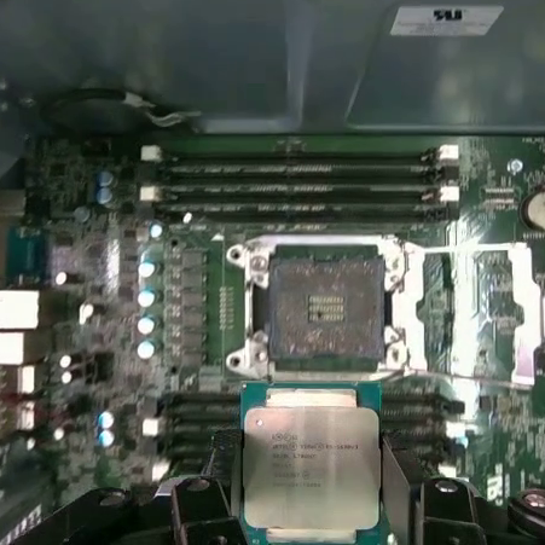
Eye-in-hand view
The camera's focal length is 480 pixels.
Input: Consider two claims. First: the cpu is farther from the lens than the socket. Second: the socket is farther from the lens than the cpu. Which one is wrong, the first claim or the second claim?
Output: The first claim
Input: Flicking between left and right images of a stereo camera here, which would appear to jump more: the socket or the cpu?
Output: The cpu
